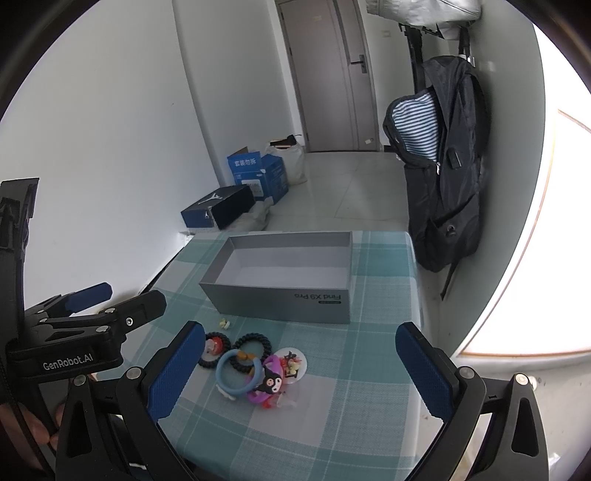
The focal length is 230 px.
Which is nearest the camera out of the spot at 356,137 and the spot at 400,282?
the spot at 400,282

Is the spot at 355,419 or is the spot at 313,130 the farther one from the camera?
the spot at 313,130

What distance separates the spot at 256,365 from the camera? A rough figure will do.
roughly 21 cm

